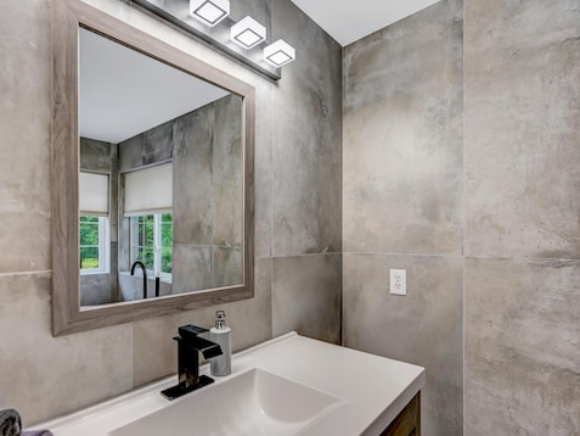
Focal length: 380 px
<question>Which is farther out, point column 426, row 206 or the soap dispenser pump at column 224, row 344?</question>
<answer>Point column 426, row 206</answer>
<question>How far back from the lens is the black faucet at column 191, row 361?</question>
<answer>0.941 m</answer>
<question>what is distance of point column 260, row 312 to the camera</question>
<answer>1.257 m</answer>
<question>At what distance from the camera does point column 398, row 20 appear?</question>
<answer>1.468 m</answer>
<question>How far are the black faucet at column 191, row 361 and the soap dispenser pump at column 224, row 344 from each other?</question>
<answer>0.109 m</answer>
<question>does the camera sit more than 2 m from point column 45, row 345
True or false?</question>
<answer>False</answer>
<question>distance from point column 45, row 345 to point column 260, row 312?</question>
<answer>0.643 m</answer>
